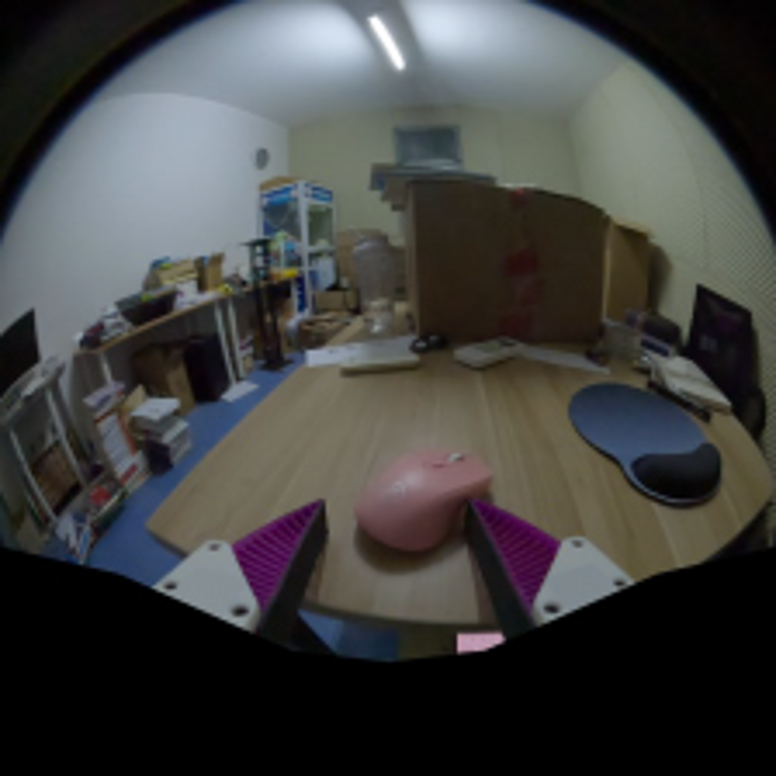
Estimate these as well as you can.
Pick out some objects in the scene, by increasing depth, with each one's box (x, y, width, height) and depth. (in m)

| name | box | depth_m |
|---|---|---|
| pink computer mouse | [353, 447, 139, 104] | 0.173 |
| cardboard box | [405, 180, 201, 163] | 0.501 |
| clear plastic bottle | [353, 236, 42, 100] | 0.609 |
| stack of books | [132, 398, 59, 77] | 1.251 |
| cardboard box | [132, 343, 62, 73] | 1.587 |
| cardboard box | [146, 260, 51, 28] | 1.708 |
| black computer tower | [184, 333, 45, 69] | 1.881 |
| cardboard box | [197, 253, 28, 38] | 2.041 |
| white shelving unit | [260, 180, 76, 135] | 2.870 |
| cardboard box | [312, 288, 48, 27] | 3.096 |

